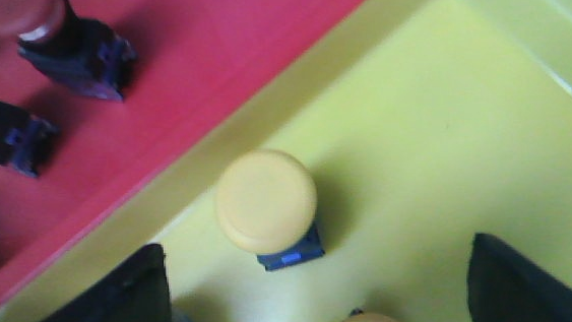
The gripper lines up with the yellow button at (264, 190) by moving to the left.
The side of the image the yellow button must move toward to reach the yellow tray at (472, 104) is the right.
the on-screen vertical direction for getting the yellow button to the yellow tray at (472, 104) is up
